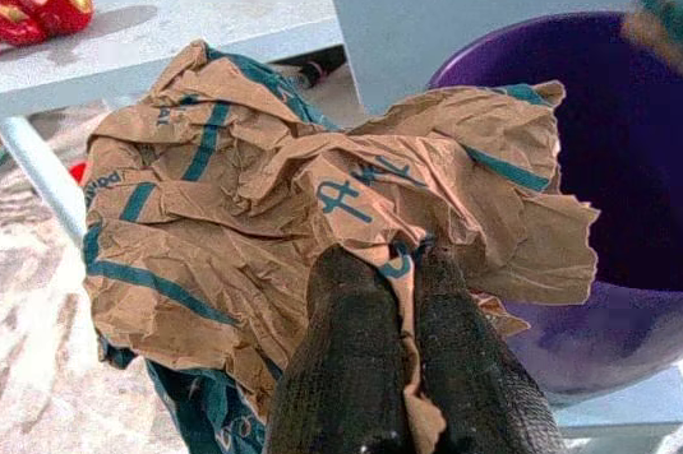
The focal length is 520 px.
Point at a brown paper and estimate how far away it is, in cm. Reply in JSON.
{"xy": [220, 194], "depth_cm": 12.4}
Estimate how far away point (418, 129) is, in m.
0.127
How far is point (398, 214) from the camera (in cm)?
10.4
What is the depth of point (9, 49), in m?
0.812
